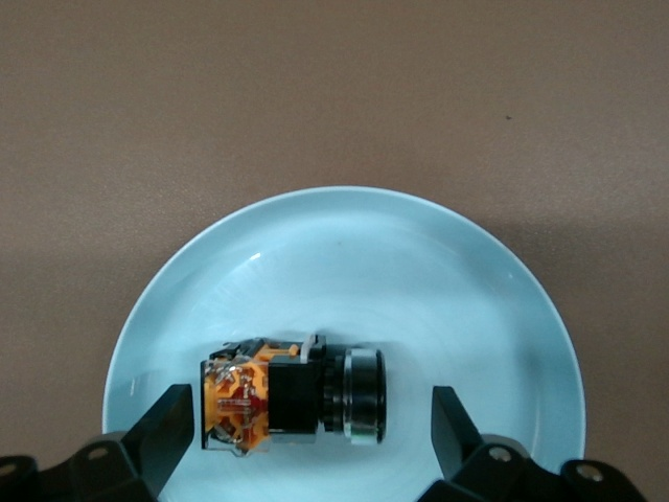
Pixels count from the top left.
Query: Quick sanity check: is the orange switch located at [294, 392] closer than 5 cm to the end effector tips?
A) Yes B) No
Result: A) Yes
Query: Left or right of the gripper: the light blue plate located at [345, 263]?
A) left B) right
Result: B) right
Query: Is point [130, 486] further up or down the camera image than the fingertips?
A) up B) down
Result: B) down
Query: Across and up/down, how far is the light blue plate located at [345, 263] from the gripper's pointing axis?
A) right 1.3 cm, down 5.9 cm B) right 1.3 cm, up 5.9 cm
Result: B) right 1.3 cm, up 5.9 cm
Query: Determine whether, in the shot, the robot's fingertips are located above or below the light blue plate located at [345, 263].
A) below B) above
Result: A) below
